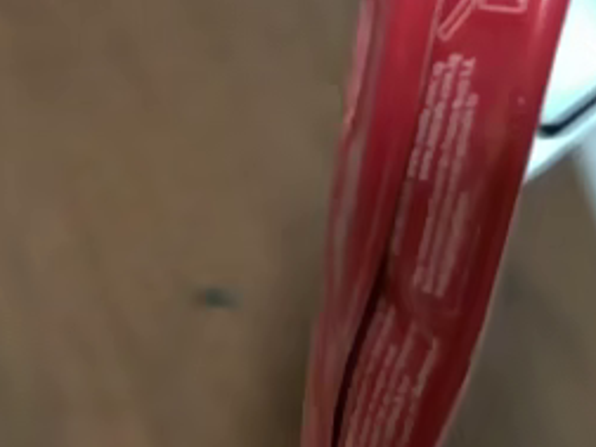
Length of the straight line joining the surface at <403, 403> and the surface at <573, 135> in cm? Answer in a sentence. -> The distance from the surface at <403, 403> to the surface at <573, 135> is 30.9 centimetres.
How far does the surface at <69, 249> lie from the point of view of this shot in cm? Answer in a sentence. -> The estimated depth of the surface at <69, 249> from the camera is 29.9 centimetres.
In this picture, how far from the camera is the surface at <275, 398> in cm? Answer in a sentence. -> The camera depth at the surface at <275, 398> is 33.0 centimetres.
I'm trying to tell which is farther from the camera, the surface at <403, 403> or the surface at <237, 396>. Answer in a sentence. -> When the surface at <403, 403> and the surface at <237, 396> are compared by camera distance, the farther is the surface at <237, 396>.
Which is nearer in depth, the surface at <497, 112> or the surface at <573, 135>? Answer in a sentence. -> Between the surface at <573, 135> and the surface at <497, 112>, the nearer to the camera turns out to be the surface at <497, 112>.
Could you estimate how far the surface at <218, 358> is from the camera in cm? Answer in a sentence. -> In camera coordinates, the surface at <218, 358> has a depth of 32.1 centimetres.
